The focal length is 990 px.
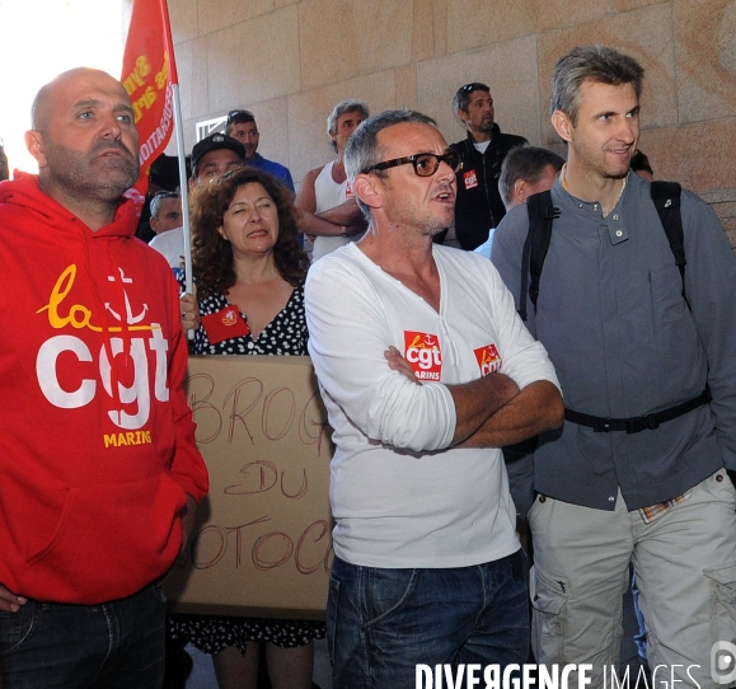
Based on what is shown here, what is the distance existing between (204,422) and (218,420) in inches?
2.1

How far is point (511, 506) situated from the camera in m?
2.84

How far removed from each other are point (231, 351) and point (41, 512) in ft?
5.68

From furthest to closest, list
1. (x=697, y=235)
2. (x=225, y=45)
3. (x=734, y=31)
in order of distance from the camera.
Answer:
(x=225, y=45)
(x=734, y=31)
(x=697, y=235)

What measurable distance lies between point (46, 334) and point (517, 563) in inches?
55.3

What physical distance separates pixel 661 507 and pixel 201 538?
1626 mm

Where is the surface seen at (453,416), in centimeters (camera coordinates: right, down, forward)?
(22, 18, 251)

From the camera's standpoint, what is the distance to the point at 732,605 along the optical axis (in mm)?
3309

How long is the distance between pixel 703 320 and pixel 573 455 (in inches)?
24.9

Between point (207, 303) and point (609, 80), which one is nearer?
point (609, 80)

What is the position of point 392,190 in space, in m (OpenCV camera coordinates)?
(0.07, -0.45, 2.89)

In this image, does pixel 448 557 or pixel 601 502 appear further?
pixel 601 502

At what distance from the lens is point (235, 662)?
398 centimetres

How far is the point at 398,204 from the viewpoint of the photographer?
2.88m

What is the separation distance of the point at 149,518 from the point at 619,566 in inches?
67.6

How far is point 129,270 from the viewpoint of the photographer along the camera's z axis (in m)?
2.85

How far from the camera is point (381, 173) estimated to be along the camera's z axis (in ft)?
9.56

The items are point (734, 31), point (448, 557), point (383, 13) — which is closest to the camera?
point (448, 557)

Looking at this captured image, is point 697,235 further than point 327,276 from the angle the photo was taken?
Yes

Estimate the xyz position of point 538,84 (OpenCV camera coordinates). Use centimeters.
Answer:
(144, -219, 838)

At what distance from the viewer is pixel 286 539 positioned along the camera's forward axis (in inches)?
140

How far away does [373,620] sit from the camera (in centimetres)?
252

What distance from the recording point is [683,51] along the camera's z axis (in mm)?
7469
